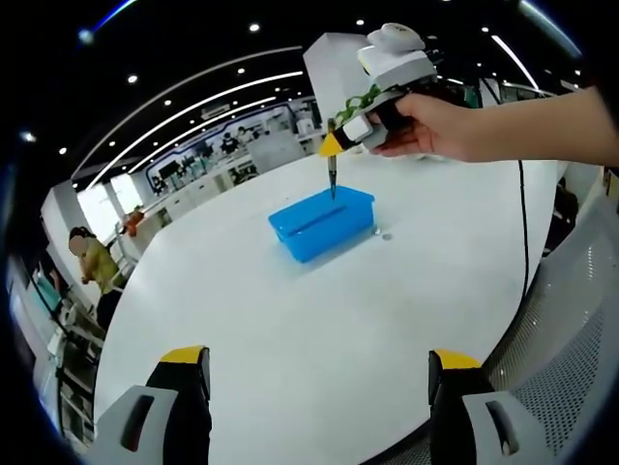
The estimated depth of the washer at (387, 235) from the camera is 32.8 centimeters.
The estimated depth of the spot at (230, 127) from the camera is 421.6 centimeters.
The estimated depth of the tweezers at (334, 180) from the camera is 28.0 centimeters.
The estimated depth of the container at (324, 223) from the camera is 31.1 centimeters.
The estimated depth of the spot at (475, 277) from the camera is 21.1 centimeters.
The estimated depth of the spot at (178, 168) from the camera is 395.3 centimeters.
